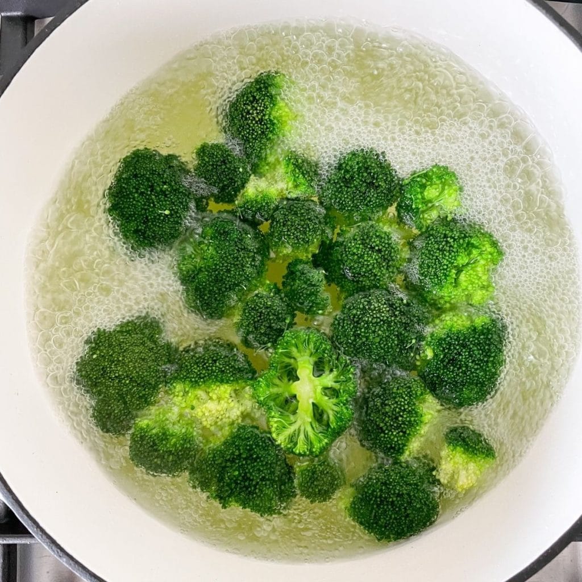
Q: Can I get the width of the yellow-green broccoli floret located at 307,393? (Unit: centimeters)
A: roughly 4.6 cm
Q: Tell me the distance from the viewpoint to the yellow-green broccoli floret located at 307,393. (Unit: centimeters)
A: roughly 37.0 cm
